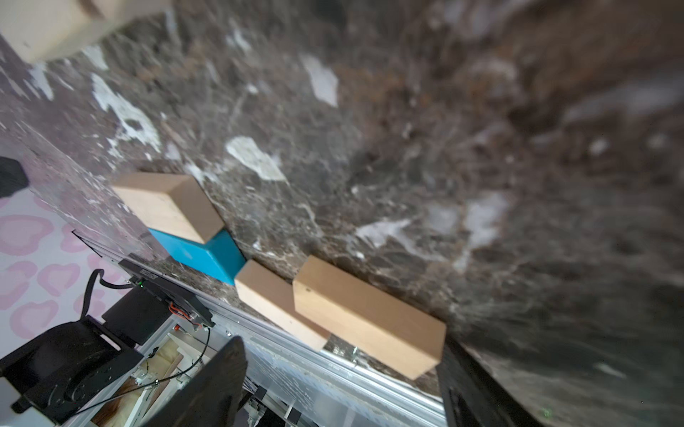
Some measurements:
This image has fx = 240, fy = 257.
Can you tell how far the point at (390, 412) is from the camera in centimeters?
Roughly 20.2 centimetres from the viewpoint.
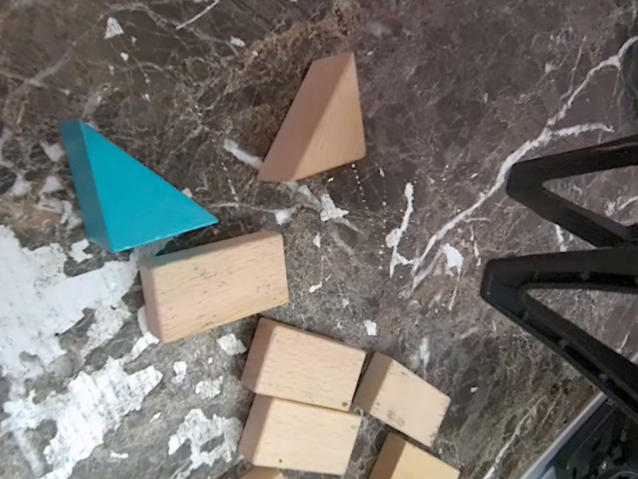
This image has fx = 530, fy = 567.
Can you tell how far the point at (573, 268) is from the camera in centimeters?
Roughly 17.7 centimetres from the viewpoint.
